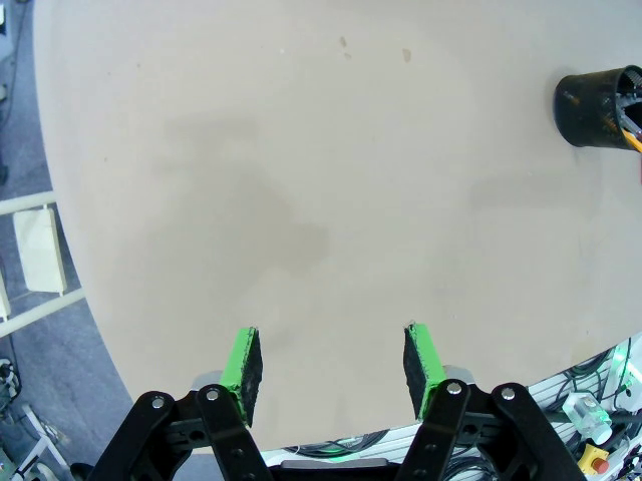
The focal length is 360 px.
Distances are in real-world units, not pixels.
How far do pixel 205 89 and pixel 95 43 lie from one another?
0.440 ft

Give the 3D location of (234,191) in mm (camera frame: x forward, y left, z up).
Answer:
(316, 77, 48)

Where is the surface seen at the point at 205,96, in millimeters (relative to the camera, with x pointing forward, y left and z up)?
(292, 102, 132)

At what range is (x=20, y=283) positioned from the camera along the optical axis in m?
1.253

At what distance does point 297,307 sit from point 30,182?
150.6 cm

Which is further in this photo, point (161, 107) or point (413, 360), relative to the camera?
point (161, 107)

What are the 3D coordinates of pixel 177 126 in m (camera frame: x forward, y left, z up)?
(0.297, 0.129, 0.107)

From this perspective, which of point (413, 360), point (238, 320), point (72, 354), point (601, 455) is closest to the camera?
point (413, 360)

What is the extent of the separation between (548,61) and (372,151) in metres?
0.222

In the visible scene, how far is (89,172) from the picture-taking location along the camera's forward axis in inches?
11.91

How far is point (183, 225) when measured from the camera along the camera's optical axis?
0.322m

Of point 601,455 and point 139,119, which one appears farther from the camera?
point 601,455

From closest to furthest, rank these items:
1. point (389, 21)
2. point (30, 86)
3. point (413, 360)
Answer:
point (413, 360) < point (389, 21) < point (30, 86)

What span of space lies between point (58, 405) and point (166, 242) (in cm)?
188.2

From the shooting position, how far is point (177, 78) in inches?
11.22

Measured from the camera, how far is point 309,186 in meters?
0.319

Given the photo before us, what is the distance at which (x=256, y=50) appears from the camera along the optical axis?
28.3 centimetres

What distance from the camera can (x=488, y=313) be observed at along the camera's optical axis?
364mm

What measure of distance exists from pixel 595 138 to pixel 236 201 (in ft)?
1.142

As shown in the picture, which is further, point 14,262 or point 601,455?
point 14,262

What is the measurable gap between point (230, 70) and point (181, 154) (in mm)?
87

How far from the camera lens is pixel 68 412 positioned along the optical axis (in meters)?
1.458

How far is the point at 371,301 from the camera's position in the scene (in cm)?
35.2
